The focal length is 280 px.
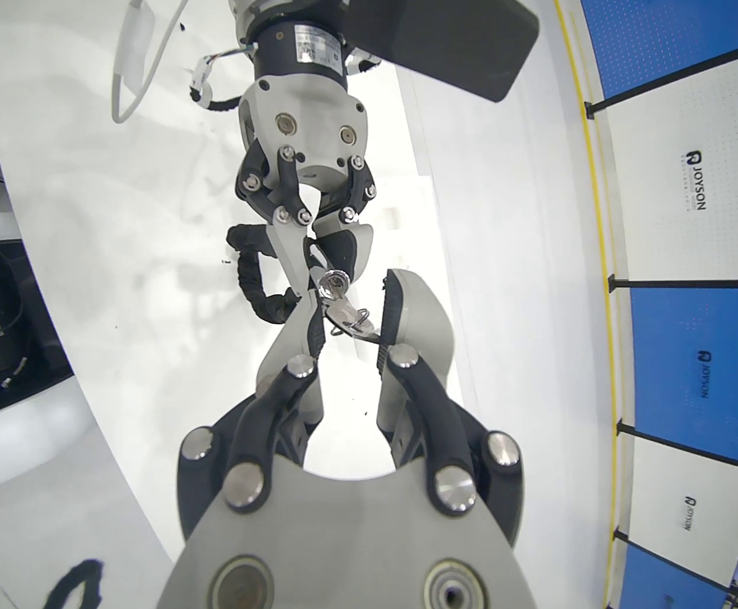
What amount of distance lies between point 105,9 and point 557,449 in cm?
297.3

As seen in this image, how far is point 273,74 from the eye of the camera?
14.7 centimetres

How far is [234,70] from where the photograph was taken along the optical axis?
37.1 centimetres

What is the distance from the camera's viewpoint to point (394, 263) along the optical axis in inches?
20.12

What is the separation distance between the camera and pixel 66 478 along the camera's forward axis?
0.769 metres

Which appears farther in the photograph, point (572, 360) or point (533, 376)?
point (572, 360)

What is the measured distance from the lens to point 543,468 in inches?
81.17

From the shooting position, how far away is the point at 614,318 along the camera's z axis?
258.9 cm

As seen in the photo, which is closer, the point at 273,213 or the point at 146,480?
the point at 273,213

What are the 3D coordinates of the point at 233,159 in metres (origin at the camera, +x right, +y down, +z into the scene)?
(-0.198, -0.209, 0.385)

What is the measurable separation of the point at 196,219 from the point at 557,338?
2350 millimetres

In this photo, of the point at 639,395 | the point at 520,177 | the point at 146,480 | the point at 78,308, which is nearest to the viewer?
the point at 78,308

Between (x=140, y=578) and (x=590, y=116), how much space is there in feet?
12.833

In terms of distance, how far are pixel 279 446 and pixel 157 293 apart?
0.389 m

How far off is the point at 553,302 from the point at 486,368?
82.4 cm

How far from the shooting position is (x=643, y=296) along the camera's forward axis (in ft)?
8.034

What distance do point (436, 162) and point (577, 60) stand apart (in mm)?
1989

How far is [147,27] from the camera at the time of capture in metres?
0.310

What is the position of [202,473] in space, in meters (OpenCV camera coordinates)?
(-0.039, 0.040, 0.064)

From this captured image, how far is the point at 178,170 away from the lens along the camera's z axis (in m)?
0.352

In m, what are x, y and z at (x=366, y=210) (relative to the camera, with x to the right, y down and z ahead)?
(-0.009, -0.158, 0.471)

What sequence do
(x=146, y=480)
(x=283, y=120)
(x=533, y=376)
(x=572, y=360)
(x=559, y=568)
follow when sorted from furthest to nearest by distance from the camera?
(x=559, y=568) > (x=572, y=360) > (x=533, y=376) > (x=146, y=480) > (x=283, y=120)

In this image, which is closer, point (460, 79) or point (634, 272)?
point (460, 79)
